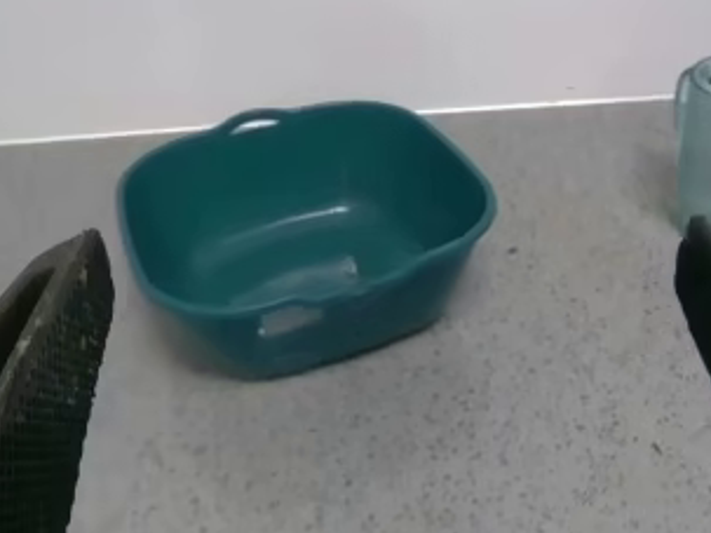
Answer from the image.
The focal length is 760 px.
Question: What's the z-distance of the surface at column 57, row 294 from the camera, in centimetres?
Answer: The camera is 9.8 centimetres from the surface at column 57, row 294.

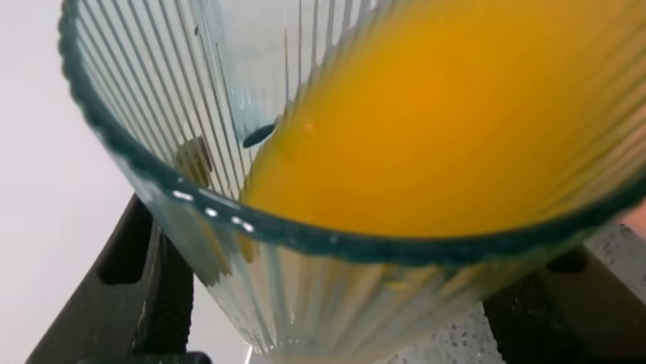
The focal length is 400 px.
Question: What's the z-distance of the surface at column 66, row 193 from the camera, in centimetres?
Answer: The camera is 30.9 centimetres from the surface at column 66, row 193.

